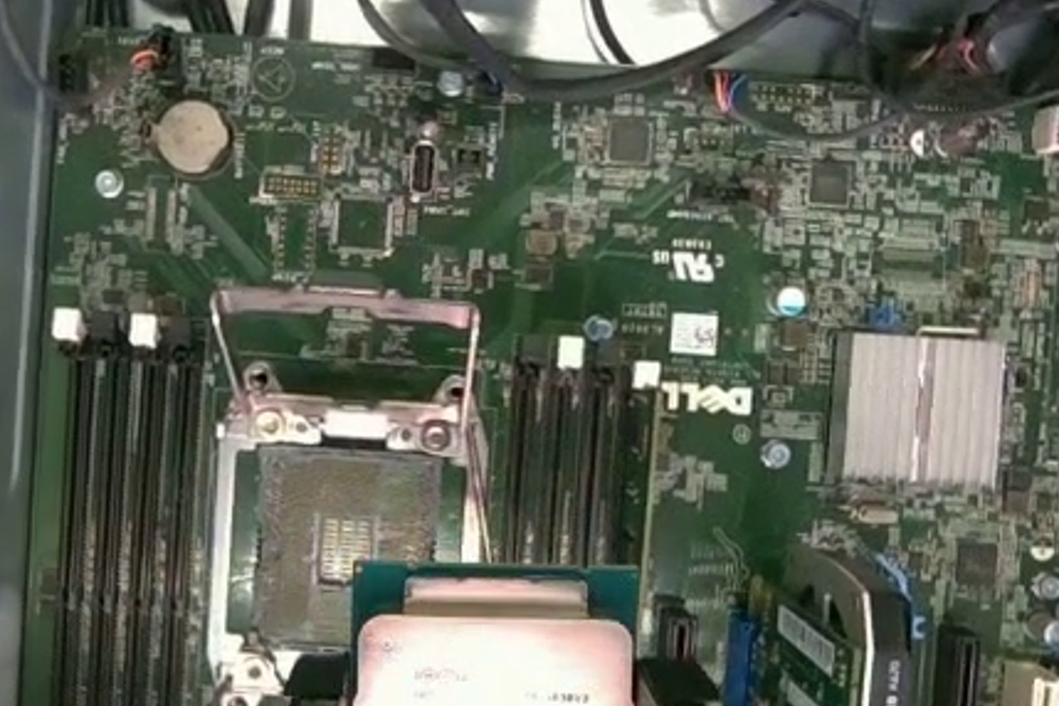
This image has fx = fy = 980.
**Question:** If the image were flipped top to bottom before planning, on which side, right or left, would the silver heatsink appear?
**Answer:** right

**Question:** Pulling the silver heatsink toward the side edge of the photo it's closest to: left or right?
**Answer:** right

